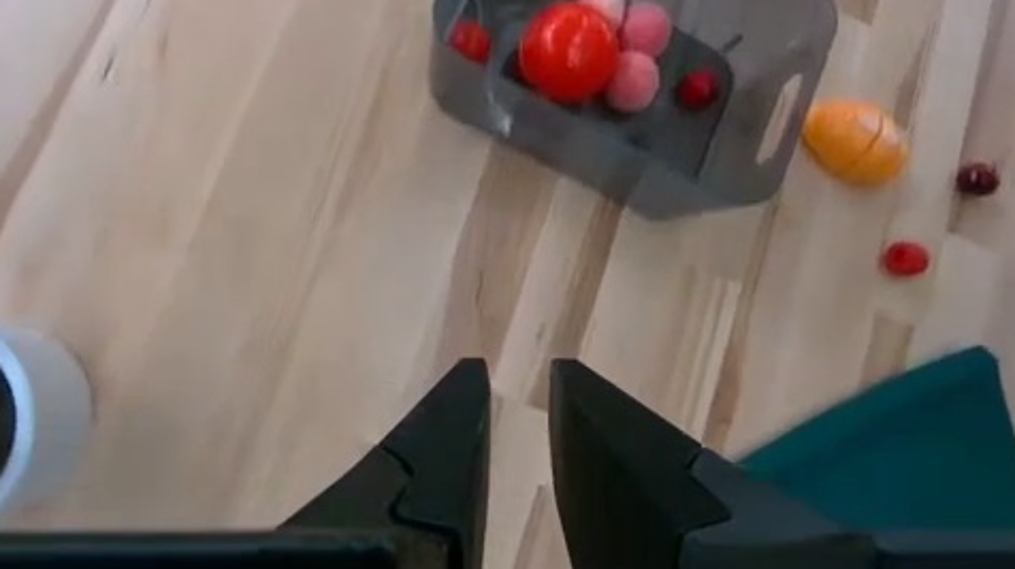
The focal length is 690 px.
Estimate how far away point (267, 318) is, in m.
0.368
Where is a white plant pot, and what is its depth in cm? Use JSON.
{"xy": [47, 384], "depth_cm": 29.5}
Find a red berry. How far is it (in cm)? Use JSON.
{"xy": [698, 94], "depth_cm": 42.3}
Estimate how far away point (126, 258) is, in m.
0.358
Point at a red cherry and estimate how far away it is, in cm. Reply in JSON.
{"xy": [905, 261], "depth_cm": 43.6}
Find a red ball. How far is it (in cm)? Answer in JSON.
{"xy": [570, 45], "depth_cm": 37.7}
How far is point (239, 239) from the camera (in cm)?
37.1
